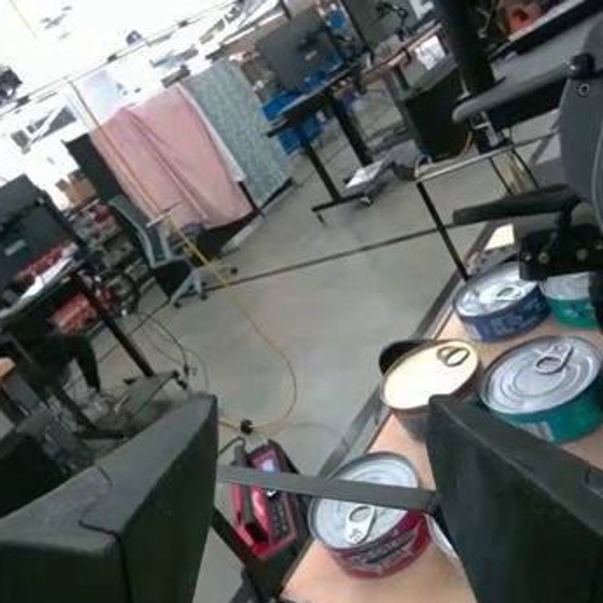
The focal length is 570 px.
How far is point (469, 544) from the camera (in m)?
0.087
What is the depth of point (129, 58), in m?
5.345
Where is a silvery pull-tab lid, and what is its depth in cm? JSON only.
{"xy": [356, 534], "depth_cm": 37.2}
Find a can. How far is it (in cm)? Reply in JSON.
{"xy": [541, 386], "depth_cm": 39.1}
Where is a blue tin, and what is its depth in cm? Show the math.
Position in the image: (502, 311)
Opposite edges: (462, 323), (536, 286)
Apparent size = √((536 - 462)² + (323 - 286)²) = 83 px
True size ≈ 7.0 cm
Depth = focal length · true size / apparent size = 570 · 7.0 / 83 = 48.1 cm
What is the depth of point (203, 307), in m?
4.642
